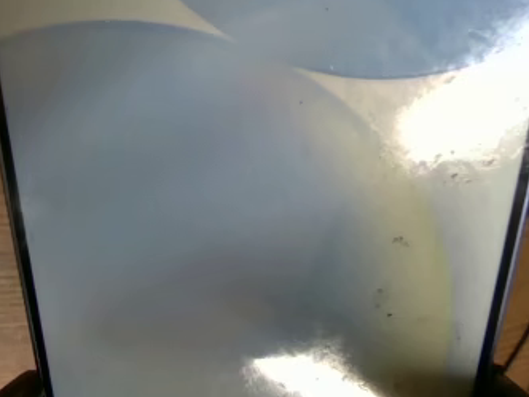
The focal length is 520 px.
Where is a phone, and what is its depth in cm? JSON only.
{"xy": [268, 90], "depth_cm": 7.3}
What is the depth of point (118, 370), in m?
0.088
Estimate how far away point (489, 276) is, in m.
0.082
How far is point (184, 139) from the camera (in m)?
0.075
